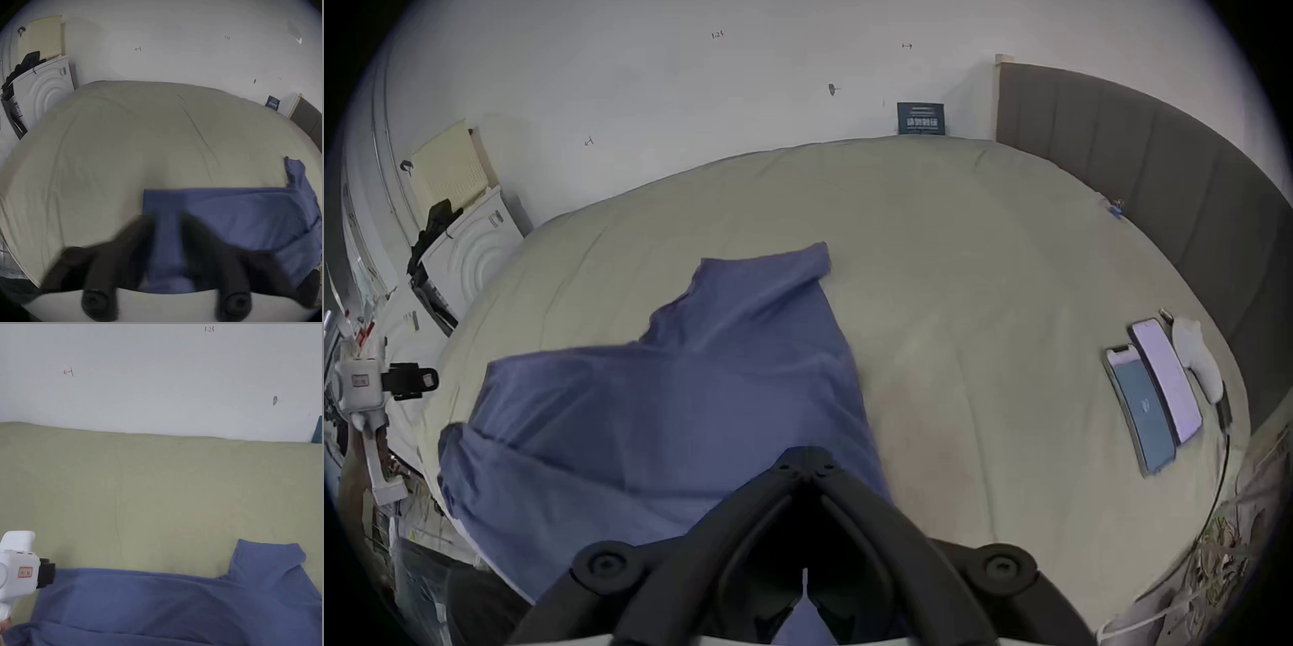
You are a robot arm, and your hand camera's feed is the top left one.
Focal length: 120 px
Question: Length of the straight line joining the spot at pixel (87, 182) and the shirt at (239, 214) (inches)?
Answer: Approximately 12.1 in

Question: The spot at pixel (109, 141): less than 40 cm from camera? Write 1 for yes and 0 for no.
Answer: 1

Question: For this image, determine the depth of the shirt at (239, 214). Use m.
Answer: Approximately 0.180 m

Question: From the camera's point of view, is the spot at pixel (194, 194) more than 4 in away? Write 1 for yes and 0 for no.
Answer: 1

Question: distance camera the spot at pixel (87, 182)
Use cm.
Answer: Approximately 21.5 cm

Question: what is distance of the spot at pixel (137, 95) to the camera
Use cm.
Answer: Approximately 50.8 cm

